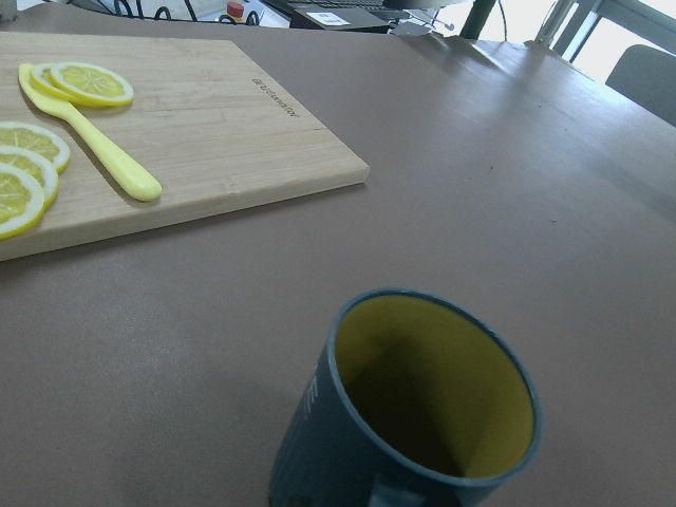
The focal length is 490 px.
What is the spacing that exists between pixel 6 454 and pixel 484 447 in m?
0.191

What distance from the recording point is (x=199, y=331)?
0.270 metres

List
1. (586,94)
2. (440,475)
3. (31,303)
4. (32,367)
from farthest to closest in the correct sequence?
(586,94)
(31,303)
(32,367)
(440,475)

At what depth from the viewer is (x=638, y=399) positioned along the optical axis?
1.171 ft

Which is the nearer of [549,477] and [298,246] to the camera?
[549,477]

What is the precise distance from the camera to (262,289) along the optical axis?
1.013 feet

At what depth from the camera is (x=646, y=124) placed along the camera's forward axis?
3.300ft

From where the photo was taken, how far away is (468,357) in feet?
0.666

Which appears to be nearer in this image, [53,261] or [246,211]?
[53,261]

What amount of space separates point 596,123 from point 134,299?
34.50 inches

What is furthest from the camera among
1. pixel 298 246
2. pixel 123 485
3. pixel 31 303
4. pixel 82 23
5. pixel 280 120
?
pixel 82 23

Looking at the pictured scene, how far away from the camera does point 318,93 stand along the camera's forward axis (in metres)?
0.556

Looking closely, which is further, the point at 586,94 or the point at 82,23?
the point at 586,94

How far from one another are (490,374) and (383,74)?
1.864ft

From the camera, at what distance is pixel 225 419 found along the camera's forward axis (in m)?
0.238

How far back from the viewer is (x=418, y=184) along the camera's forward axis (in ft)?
1.580

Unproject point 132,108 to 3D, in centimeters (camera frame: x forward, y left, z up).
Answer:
(37.6, 15.8, 11.4)

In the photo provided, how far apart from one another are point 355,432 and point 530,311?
0.280 metres

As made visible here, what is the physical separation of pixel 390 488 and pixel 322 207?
0.270 metres

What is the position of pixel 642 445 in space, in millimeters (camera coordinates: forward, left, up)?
(324, -202, -125)

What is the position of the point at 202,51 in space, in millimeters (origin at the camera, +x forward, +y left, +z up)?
(494, 137, 207)

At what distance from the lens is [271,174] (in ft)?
1.234

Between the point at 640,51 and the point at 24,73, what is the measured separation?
2.187 meters
